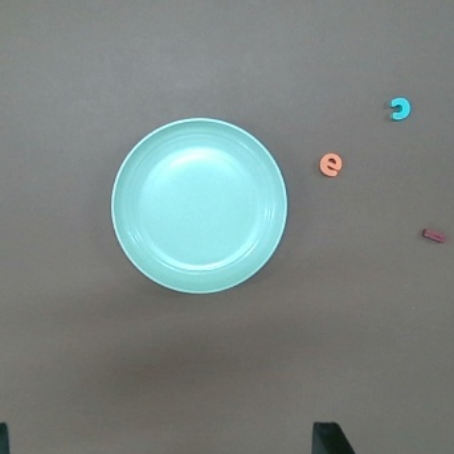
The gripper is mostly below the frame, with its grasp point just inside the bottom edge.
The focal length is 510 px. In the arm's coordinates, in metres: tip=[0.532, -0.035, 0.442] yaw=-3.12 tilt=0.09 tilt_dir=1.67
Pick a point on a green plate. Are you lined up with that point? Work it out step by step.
Green plate: pixel (197, 197)
Where the gripper would land: (183, 227)
Error right in the image: about 0.018 m
Error up in the image: about 0.034 m
Image right, in the arm's axes = (cos(yaw), sin(yaw)) = (cos(-3.12), sin(-3.12)) = (-1.000, -0.022)
Image up, in the arm's axes = (-sin(yaw), cos(yaw)) = (0.022, -1.000)
Move = error right * image right + error up * image up = 0.018 * (-1.000, -0.022) + 0.034 * (0.022, -1.000) = (-0.017, -0.034) m
Goal = tip + move = (0.532, -0.035) + (-0.017, -0.034) = (0.515, -0.069) m
Distance to move = sqrt((-0.017)^2 + (-0.034)^2) = 0.038 m
Lined up (within 0.02 m)? 0.038 >= 0.02, so no
